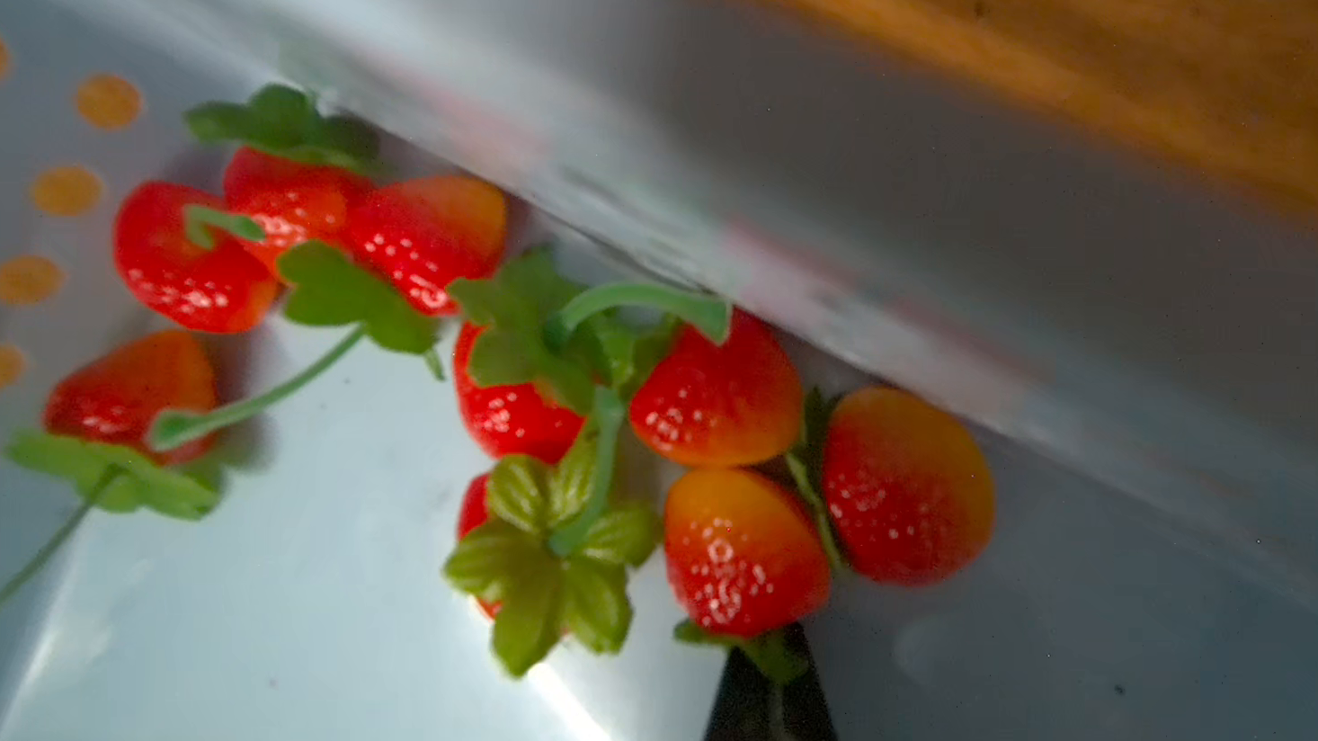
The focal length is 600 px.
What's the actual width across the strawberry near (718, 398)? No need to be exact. 22 millimeters
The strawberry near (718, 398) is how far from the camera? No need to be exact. 87 millimeters
